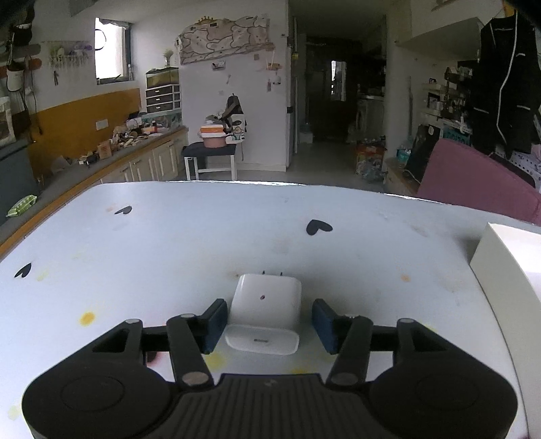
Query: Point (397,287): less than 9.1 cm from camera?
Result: No.
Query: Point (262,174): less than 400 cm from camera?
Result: Yes.
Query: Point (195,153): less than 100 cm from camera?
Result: No.
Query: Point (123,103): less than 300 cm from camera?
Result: Yes.
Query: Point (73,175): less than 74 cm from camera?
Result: No.
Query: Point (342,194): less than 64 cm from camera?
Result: Yes.
